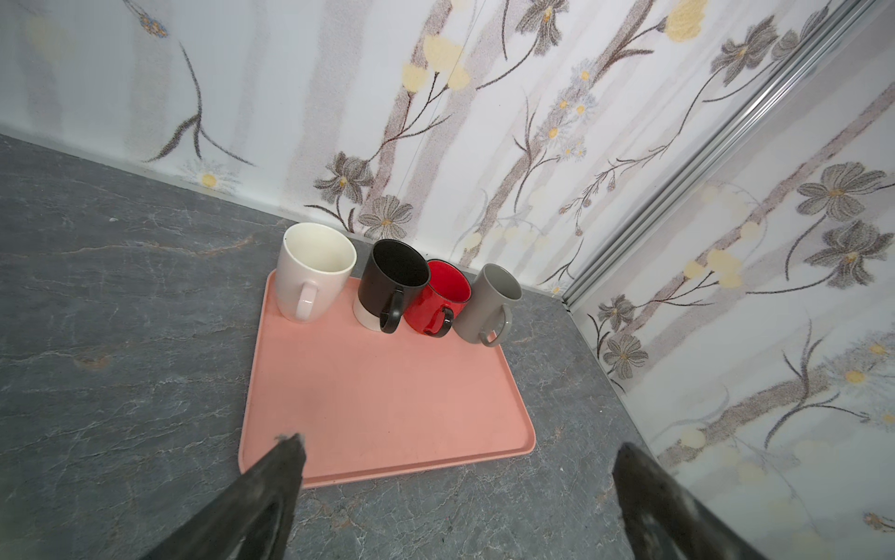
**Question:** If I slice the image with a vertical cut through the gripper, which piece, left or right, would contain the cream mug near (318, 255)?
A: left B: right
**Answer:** A

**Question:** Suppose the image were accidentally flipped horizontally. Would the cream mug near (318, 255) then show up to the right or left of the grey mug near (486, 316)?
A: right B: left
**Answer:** A

